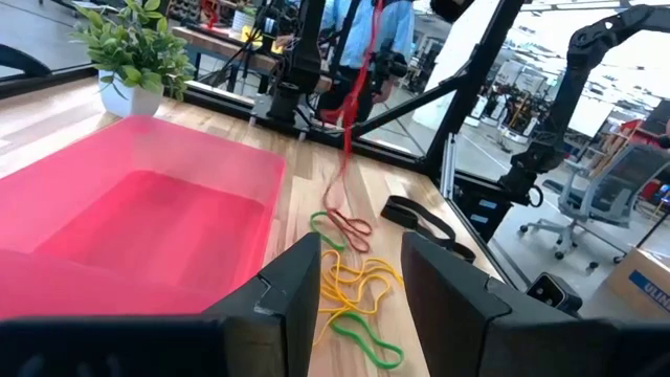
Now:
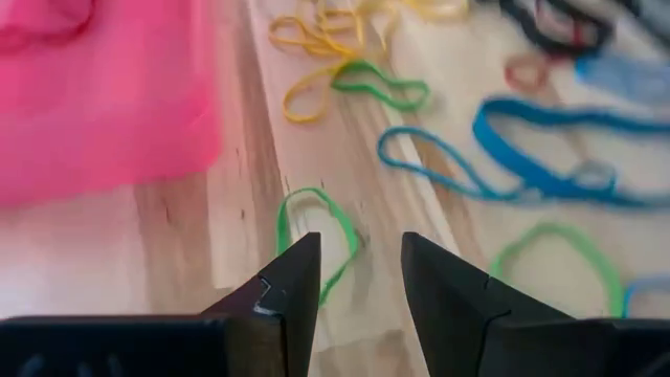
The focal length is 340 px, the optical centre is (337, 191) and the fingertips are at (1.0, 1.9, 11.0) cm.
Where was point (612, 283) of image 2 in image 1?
out of view
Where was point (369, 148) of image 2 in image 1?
out of view
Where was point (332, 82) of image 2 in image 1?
[331, 322]
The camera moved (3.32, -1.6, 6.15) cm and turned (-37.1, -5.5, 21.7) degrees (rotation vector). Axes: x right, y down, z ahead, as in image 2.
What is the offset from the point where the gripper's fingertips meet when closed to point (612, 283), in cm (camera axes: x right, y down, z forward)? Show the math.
Match in image 1: out of view, so can't triangulate
Depth by eye ≈ 18.0 cm
Right of the camera ≈ 14.8 cm
Down from the camera ≈ 4.9 cm
Offset = (right, down, depth) - fingertips = (14.8, 4.9, 18.0) - (1.0, 1.9, 11.0) = (13.8, 3.0, 7.0) cm
Would the fingertips close on that exact spot? no
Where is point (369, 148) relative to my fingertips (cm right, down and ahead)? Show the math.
Match in image 1: out of view, so can't triangulate
Depth by eye ≈ 22.2 cm
Right of the camera = (x - centre x) × depth / focal length = (369 - 337) × 22.2 / 340 = 2.1 cm
Down from the camera = (y - centre y) × depth / focal length = (148 - 191) × 22.2 / 340 = -2.8 cm
Offset = (right, down, depth) - fingertips = (2.1, -2.8, 22.2) - (1.0, 1.9, 11.0) = (1.1, -4.7, 11.2) cm
Would the fingertips close on that exact spot? no
